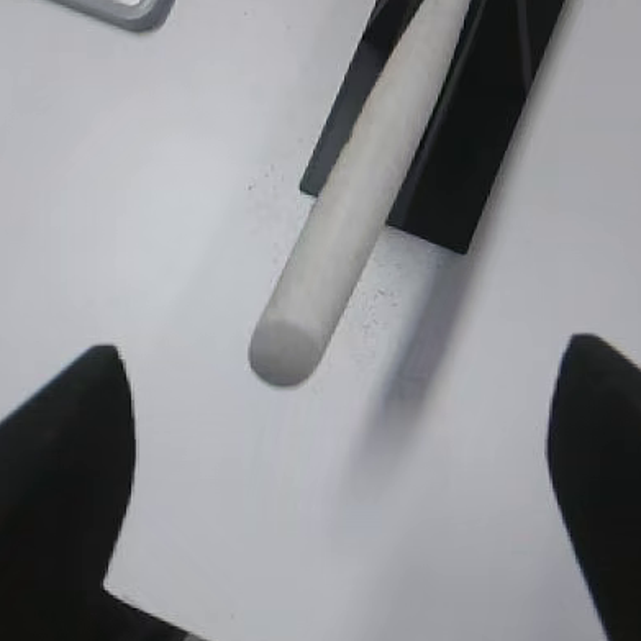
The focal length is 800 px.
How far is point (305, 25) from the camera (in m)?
0.366
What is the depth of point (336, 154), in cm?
35.2
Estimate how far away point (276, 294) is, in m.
0.200
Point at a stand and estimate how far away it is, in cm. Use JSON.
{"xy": [507, 87], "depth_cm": 34.9}
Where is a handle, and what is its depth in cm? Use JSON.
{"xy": [366, 186], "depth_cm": 20.4}
